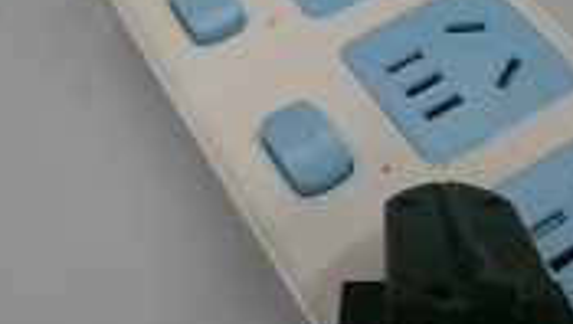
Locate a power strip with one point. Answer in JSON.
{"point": [420, 96]}
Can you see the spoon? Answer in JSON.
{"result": false}
